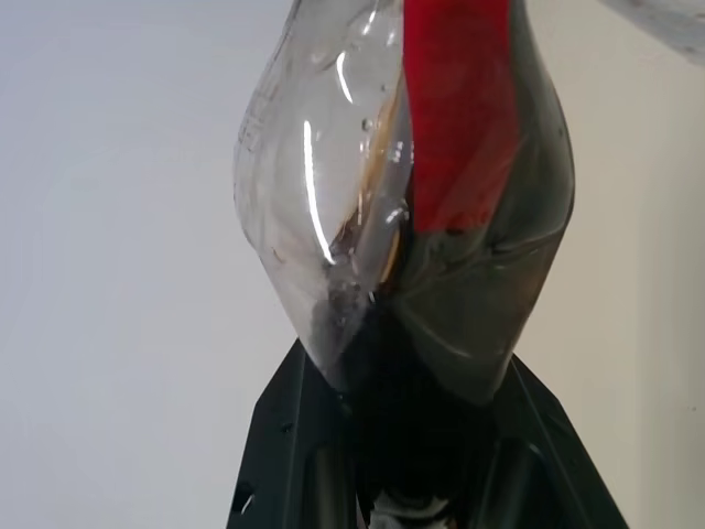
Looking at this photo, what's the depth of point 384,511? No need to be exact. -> 3 inches.
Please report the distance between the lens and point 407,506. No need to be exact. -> 3 inches.
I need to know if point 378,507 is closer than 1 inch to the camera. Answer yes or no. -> No.
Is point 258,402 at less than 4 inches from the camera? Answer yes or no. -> Yes.
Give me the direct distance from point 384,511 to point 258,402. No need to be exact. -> 1 inch.
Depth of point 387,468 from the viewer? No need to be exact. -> 3 inches.
